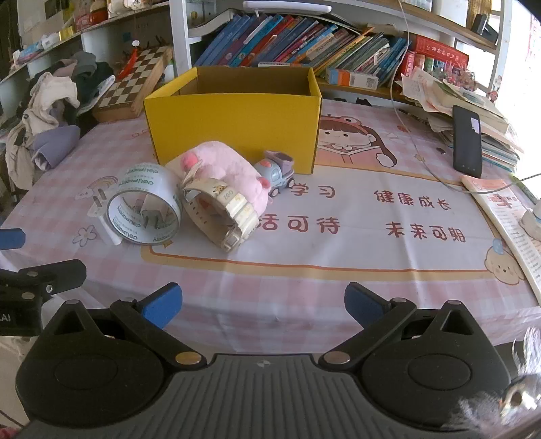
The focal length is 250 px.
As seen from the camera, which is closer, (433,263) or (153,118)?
(433,263)

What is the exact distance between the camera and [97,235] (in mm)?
279

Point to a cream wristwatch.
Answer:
(223, 212)

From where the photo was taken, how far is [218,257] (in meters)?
0.26

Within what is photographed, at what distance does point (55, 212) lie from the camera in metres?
0.31

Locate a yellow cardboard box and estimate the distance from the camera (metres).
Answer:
[236,125], 0.312 metres

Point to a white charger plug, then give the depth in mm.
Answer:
(100,220), 236 mm

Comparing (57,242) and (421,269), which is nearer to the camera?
(421,269)

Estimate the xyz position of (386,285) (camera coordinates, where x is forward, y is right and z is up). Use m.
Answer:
(0.233, 0.129, -0.063)

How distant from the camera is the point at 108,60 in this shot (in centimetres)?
69.9

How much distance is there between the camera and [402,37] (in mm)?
514

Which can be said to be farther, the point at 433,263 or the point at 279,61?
the point at 279,61

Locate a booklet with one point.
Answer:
(499, 216)

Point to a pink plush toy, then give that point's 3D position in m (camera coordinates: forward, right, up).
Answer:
[220,165], at (0.257, -0.044, 0.062)

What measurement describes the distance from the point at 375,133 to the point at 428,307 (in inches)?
15.26

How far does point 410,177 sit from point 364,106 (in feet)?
1.10

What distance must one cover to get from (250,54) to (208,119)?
1.562 ft

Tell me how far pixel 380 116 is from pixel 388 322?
0.63 m

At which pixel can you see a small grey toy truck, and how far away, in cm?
[278, 171], 30.9 cm

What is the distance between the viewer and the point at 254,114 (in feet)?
0.98

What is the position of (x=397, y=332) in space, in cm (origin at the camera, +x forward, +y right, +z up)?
(6.7, 4.3, -3.4)

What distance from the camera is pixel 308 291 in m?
0.23

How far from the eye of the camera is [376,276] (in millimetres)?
241
